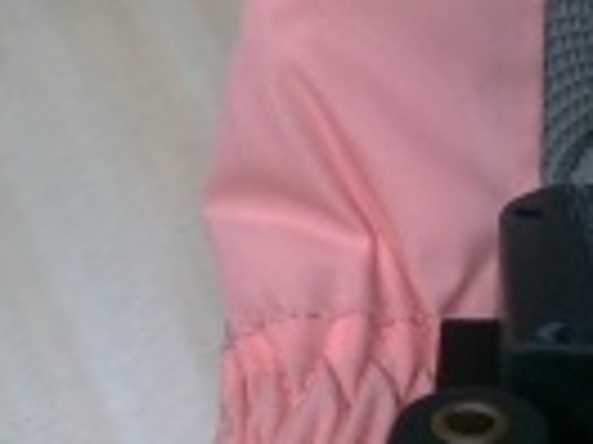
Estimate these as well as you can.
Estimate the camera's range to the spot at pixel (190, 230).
roughly 0.157 metres
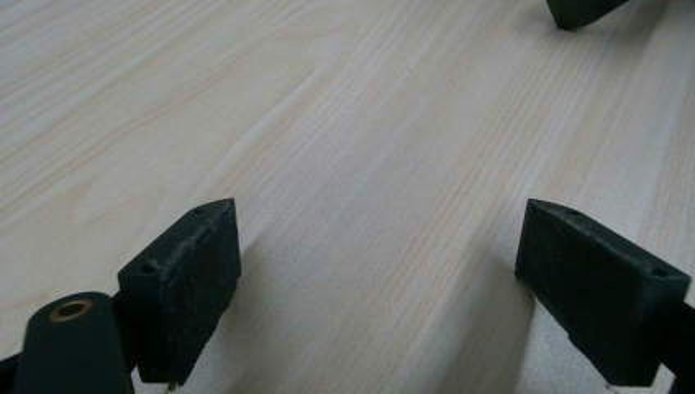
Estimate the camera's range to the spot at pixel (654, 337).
roughly 0.060 metres
